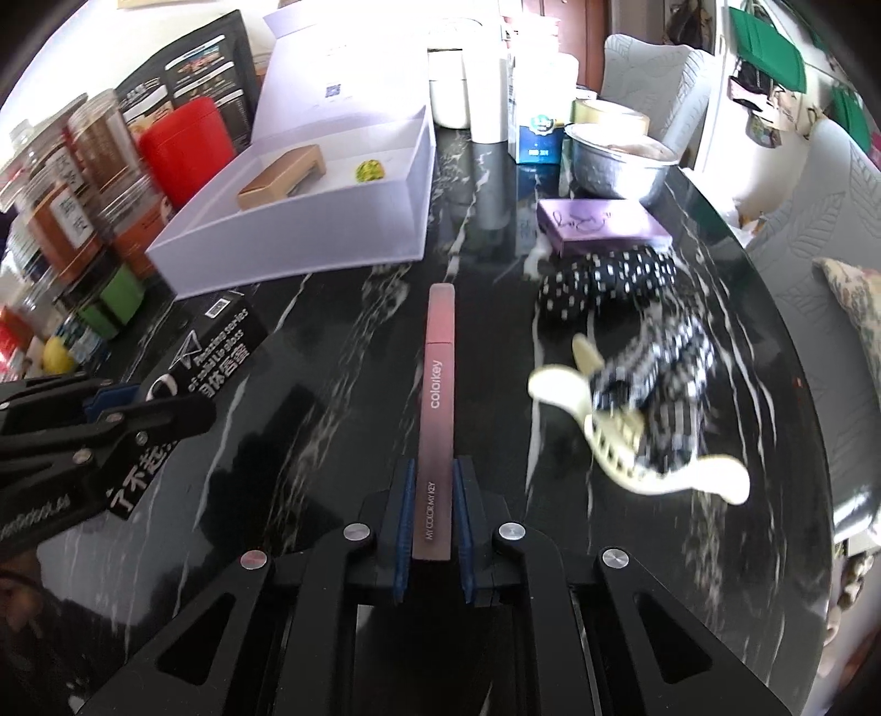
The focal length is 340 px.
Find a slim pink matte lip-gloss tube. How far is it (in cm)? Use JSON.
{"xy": [433, 523], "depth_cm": 11.1}
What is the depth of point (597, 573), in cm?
6.2
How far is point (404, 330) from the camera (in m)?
0.178
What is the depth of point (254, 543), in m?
0.124
